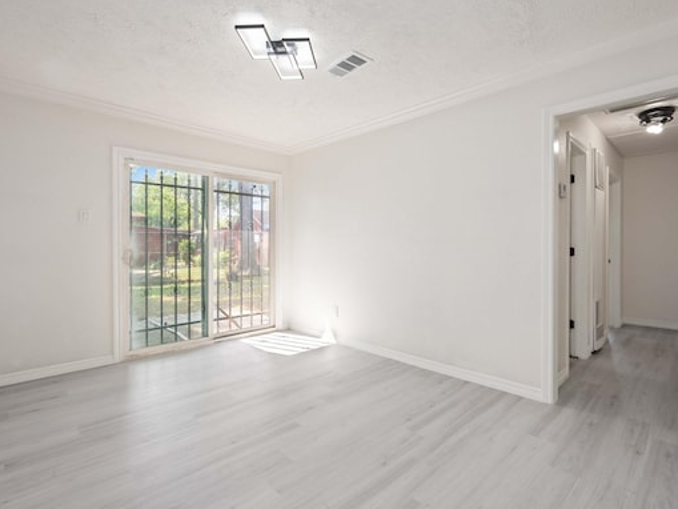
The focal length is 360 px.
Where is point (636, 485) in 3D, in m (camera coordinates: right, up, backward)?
(1.51, -1.17, -1.81)

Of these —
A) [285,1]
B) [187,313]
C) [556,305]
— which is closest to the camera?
[285,1]

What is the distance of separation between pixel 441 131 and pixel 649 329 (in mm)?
4539

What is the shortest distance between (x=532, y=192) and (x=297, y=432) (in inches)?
97.6

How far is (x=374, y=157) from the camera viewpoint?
406cm

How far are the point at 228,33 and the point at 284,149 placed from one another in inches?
107

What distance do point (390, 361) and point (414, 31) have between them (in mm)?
2963

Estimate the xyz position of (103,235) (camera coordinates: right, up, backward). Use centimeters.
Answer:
(-235, 20, -371)

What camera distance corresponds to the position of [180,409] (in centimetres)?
274

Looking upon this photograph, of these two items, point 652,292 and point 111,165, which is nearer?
point 111,165

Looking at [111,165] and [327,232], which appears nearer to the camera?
[111,165]

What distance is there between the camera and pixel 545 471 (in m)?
1.94

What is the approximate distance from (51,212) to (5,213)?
1.00ft

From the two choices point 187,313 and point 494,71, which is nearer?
point 494,71

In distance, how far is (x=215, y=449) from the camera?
7.25 feet

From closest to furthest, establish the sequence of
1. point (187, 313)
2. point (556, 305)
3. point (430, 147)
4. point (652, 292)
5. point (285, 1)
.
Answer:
1. point (285, 1)
2. point (556, 305)
3. point (430, 147)
4. point (187, 313)
5. point (652, 292)

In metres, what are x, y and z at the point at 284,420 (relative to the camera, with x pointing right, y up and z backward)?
(-0.37, -1.15, -2.55)

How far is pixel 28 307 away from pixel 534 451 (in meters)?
4.12

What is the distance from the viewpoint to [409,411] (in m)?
2.68

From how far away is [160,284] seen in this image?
164 inches

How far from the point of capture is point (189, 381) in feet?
10.8

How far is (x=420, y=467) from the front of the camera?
2003 mm

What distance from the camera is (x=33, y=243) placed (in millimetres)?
3323
